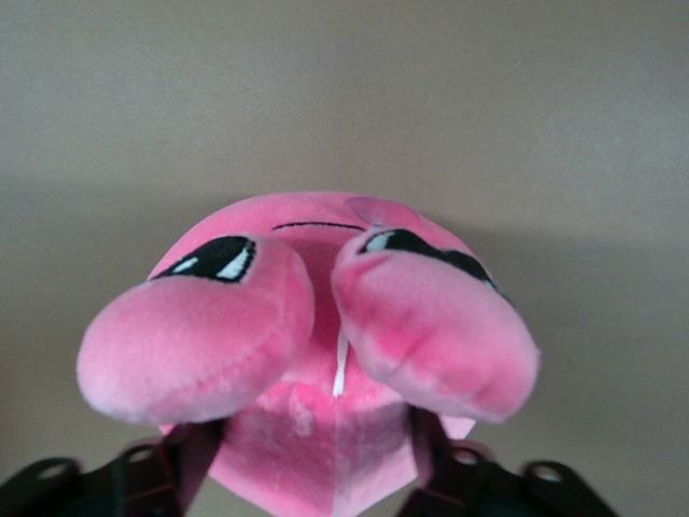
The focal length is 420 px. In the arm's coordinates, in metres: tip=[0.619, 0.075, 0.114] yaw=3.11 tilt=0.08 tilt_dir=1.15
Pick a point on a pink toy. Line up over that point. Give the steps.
Pink toy: at (305, 315)
Spot straight below the gripper: (319, 411)
Error right in the image ≈ 0.002 m
Error up in the image ≈ 0.057 m
Image right, in the arm's axes = (cos(yaw), sin(yaw)) = (cos(3.11), sin(3.11)) = (-1.000, 0.032)
Image up, in the arm's axes = (-sin(yaw), cos(yaw)) = (-0.032, -1.000)
Move = error right × image right + error up × image up = 0.002 × (-1.000, 0.032) + 0.057 × (-0.032, -1.000) = (-0.004, -0.057) m
Target = tip + move = (0.619, 0.075) + (-0.004, -0.057) = (0.615, 0.018) m
Length of the move = √((-0.004)² + (-0.057)²) = 0.057 m
Lined up already (within 0.02 m)? 0.057 ≥ 0.02, so no
